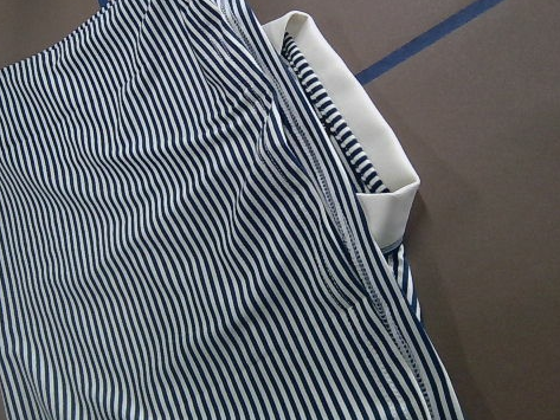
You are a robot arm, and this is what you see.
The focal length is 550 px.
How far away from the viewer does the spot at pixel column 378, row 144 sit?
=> roughly 34.2 cm
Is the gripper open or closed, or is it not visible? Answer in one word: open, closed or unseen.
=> unseen
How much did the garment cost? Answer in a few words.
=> Can't tell from the photo.
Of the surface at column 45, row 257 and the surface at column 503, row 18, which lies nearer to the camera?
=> the surface at column 503, row 18
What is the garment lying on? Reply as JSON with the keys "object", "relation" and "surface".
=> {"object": "garment", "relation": "on", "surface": "brown surface"}
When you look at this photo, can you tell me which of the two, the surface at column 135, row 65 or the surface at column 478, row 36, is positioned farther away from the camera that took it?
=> the surface at column 135, row 65
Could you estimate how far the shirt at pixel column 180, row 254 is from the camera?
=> roughly 39.6 cm
